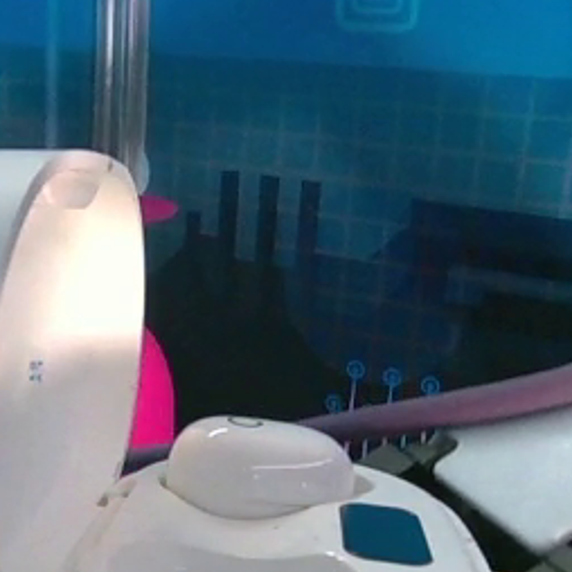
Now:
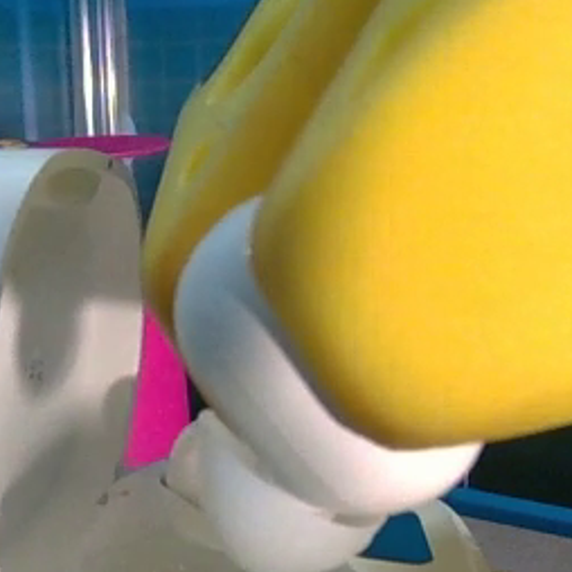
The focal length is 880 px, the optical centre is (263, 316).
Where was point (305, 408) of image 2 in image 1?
moved
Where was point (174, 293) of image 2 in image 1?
moved
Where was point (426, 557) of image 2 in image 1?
on the gripper
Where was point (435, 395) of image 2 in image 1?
moved
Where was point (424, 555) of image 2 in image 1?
on the gripper
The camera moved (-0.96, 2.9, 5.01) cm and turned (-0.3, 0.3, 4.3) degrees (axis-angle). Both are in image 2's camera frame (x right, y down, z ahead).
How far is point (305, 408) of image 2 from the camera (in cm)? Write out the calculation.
In image 1: it moved, so can't triangulate
Estimated depth ≈ 5.2 cm
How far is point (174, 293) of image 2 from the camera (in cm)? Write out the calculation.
In image 1: it moved, so can't triangulate
Estimated depth ≈ 5.9 cm
